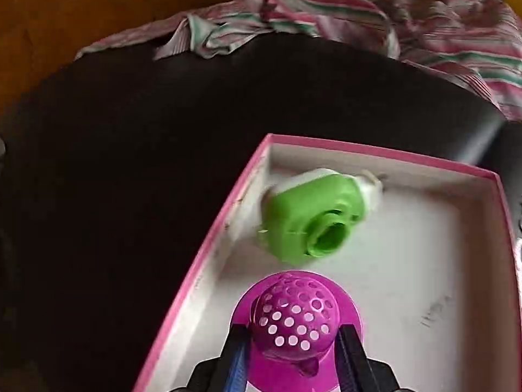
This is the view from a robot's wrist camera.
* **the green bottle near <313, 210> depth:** 18.2 cm.
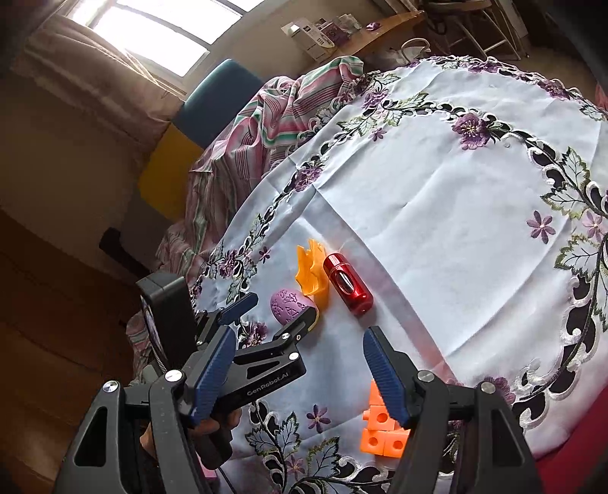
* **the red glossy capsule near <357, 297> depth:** 20.2 cm.
